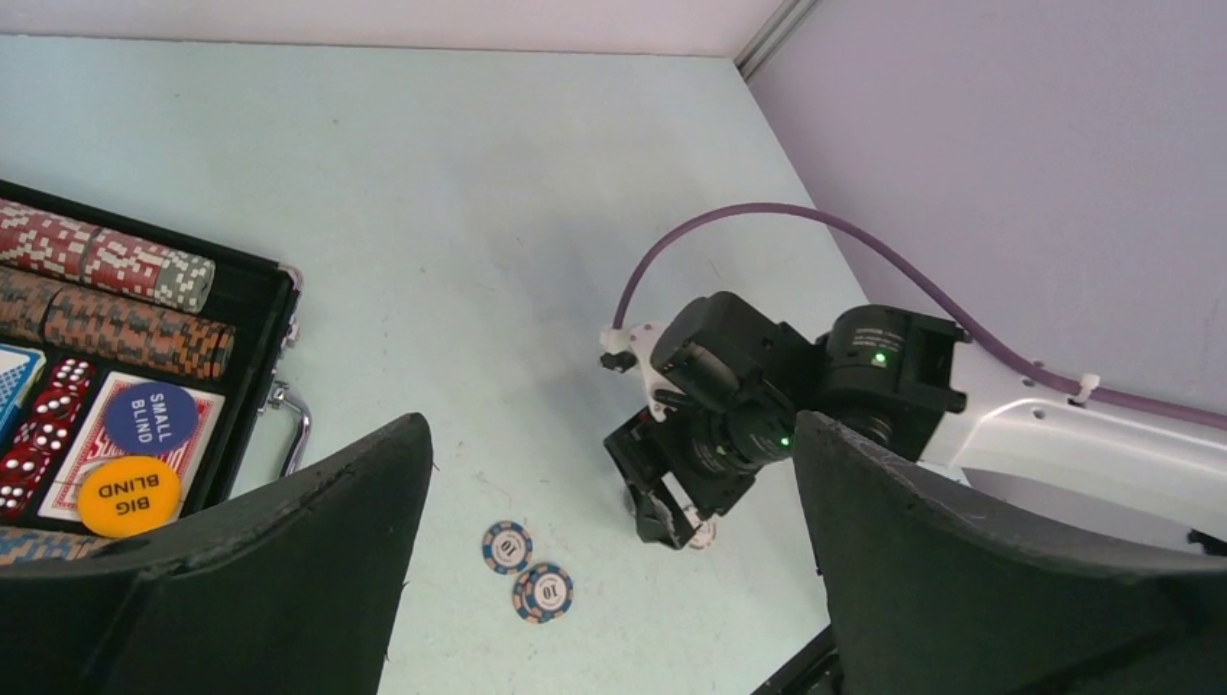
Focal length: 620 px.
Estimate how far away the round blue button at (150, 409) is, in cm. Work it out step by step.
Actual span: about 4.6 cm
Endpoints: (150, 382), (150, 455)
Span in pixels = 455 - 382 = 73 px
Depth = focal length * actual span / span in pixels = 620 * 4.6 / 73 = 39.1 cm
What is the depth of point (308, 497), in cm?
9.2
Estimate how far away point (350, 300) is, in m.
0.508
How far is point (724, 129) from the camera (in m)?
0.852
